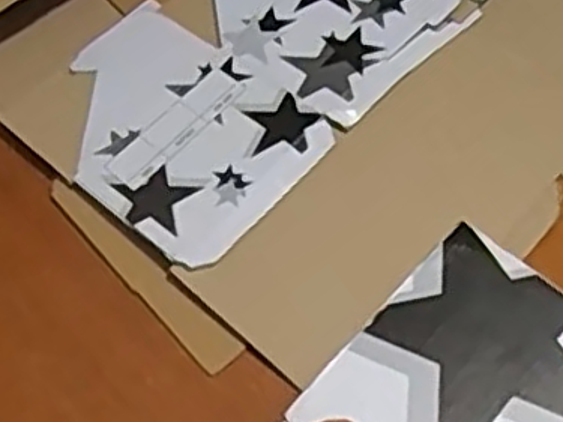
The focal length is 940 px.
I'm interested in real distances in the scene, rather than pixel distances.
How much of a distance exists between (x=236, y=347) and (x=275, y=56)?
218 millimetres

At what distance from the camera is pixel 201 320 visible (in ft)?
1.981

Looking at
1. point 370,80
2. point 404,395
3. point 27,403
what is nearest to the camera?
point 404,395

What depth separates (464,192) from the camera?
0.638 metres

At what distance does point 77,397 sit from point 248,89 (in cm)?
23.8

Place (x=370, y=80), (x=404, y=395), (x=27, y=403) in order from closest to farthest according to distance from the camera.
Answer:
(x=404, y=395)
(x=27, y=403)
(x=370, y=80)

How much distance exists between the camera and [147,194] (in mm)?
632

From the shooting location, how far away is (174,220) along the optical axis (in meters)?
0.620

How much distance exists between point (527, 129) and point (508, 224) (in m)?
0.074

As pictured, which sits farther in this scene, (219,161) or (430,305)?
(219,161)

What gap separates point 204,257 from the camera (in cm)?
60.9

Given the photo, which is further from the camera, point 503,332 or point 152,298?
point 152,298

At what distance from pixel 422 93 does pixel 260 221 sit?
0.498 feet

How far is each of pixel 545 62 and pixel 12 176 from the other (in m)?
0.395

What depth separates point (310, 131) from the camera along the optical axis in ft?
2.127

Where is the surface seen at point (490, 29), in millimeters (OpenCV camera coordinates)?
(158, -137, 698)

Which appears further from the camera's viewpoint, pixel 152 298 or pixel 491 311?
pixel 152 298

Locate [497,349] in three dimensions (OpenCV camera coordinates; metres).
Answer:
(0.109, 0.069, 0.478)

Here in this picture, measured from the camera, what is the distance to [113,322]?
1.991 ft

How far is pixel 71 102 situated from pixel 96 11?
0.319ft

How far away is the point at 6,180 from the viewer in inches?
25.83

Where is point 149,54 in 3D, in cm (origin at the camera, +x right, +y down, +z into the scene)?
(-9.8, -11.6, 69.2)

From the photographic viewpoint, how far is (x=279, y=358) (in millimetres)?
602
